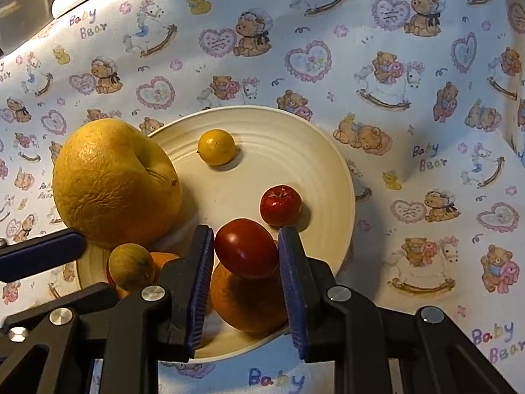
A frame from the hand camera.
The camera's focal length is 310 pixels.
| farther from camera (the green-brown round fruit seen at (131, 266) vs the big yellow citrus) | The big yellow citrus |
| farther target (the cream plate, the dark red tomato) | The cream plate |
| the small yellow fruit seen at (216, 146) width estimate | 0.028 meters |
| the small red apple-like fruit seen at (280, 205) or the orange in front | The orange |
